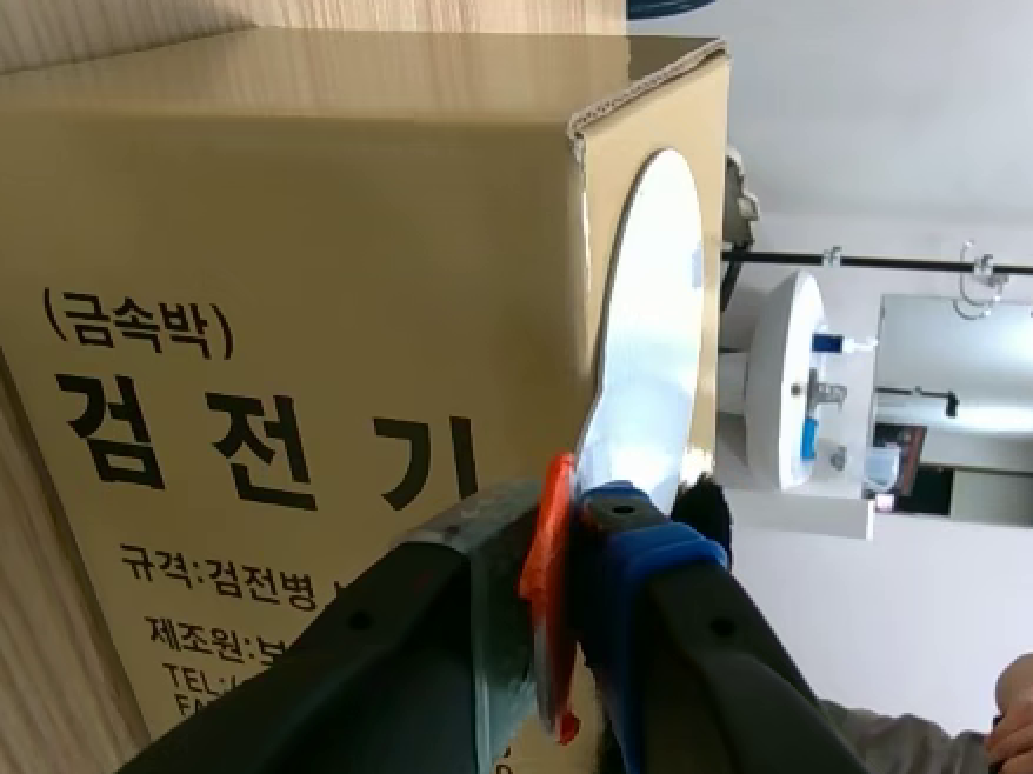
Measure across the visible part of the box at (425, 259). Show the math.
Real size ≈ 13.4 cm
Opposite edges: (29, 417), (723, 142)
Size in the image = √((723 − 29)² + (417 − 142)²) = 746 px
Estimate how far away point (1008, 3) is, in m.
1.48
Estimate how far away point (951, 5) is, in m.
1.50
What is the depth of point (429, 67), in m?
0.15
